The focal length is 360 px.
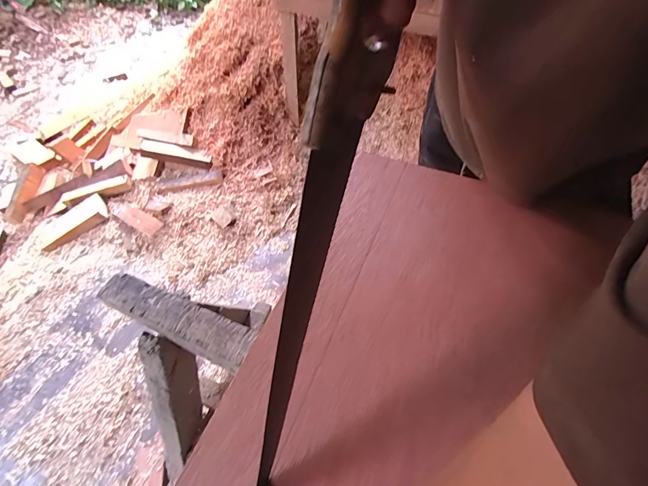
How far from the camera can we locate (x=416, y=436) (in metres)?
0.354

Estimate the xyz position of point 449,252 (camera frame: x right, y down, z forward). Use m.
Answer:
(0.167, 0.013, 0.482)

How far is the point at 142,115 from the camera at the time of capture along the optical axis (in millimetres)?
1788

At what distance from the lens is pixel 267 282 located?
4.578ft

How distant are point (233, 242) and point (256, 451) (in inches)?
47.04

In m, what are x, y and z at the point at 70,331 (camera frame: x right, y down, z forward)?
(-0.882, 0.310, 1.265)

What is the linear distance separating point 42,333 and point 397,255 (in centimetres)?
135.0

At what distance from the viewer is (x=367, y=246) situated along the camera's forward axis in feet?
1.609

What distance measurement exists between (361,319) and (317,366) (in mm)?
75

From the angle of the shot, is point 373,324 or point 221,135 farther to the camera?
point 221,135

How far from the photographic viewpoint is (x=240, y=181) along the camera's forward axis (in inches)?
64.46

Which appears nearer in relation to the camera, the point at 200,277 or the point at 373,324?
the point at 373,324

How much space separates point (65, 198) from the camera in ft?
5.193

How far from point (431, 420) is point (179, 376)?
39.3cm

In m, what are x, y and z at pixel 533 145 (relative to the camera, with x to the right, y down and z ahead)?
(0.147, -0.069, 0.256)

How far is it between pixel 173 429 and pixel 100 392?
728 mm

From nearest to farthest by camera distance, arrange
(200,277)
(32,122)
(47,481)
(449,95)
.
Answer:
(449,95) → (47,481) → (200,277) → (32,122)

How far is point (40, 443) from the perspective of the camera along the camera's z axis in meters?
1.045

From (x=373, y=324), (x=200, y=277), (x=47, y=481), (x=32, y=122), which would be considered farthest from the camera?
(x=32, y=122)

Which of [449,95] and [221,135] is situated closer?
[449,95]

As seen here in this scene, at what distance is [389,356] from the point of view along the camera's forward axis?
405mm

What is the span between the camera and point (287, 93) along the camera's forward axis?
165.9cm

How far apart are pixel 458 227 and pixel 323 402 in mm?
296
